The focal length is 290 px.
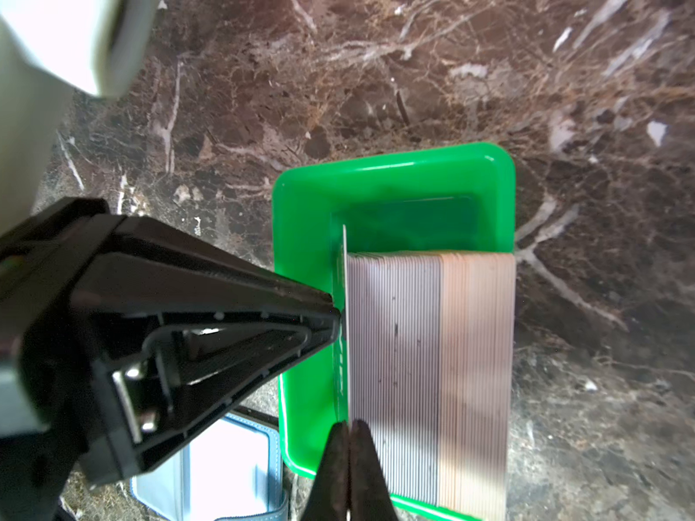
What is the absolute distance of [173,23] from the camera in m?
0.204

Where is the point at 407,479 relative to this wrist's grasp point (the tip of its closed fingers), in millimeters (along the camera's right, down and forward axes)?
(23, 22, 13)

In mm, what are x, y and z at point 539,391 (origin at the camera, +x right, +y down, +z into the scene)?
(86, 55, 129)

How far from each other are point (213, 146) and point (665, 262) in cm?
23.8

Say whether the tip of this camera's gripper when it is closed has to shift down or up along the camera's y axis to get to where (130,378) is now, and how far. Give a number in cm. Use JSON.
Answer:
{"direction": "up", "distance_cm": 2.3}

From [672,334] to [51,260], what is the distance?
0.206 metres

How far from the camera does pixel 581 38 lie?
0.119 metres

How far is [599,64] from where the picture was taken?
0.117 metres

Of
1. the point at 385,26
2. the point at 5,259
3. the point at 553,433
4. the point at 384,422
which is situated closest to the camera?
the point at 5,259

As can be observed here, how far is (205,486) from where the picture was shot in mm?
206

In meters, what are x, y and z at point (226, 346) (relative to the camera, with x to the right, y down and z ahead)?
(-0.049, 0.033, 0.118)

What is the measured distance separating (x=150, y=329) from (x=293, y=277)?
6.7 cm

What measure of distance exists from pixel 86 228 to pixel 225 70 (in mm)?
142

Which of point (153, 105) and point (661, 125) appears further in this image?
point (153, 105)

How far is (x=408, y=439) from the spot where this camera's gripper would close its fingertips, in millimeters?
27

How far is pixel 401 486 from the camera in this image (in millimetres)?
106

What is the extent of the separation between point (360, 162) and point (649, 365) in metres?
0.137

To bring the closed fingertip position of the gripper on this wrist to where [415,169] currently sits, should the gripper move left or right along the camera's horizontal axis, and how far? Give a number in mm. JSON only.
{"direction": "right", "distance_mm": 26}

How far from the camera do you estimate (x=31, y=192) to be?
8.2 cm

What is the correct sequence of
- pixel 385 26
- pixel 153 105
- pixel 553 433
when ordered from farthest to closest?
pixel 153 105 > pixel 385 26 > pixel 553 433

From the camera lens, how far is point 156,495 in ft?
0.741

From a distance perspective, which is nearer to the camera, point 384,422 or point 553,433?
point 384,422

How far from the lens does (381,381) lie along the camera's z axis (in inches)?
4.20

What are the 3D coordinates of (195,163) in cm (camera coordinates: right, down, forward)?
(-10.5, -6.3, 20.4)

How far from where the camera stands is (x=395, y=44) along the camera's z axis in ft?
0.482

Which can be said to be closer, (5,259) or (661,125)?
(5,259)

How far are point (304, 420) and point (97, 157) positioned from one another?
265 millimetres
